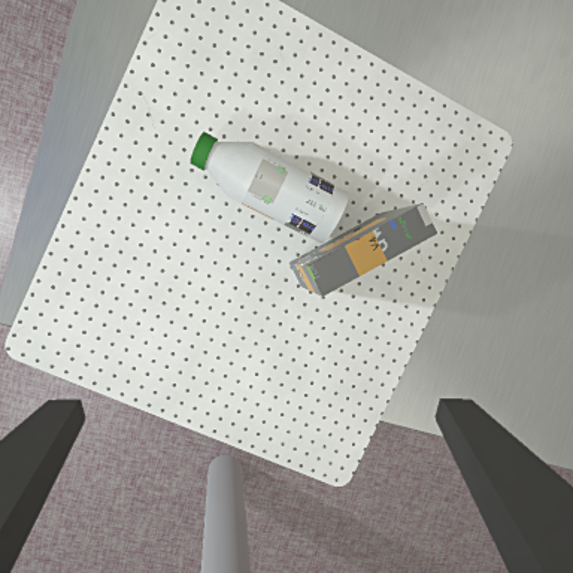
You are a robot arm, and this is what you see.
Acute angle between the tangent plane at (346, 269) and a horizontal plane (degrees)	0
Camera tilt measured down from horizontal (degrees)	80
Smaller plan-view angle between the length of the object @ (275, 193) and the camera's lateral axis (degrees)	26
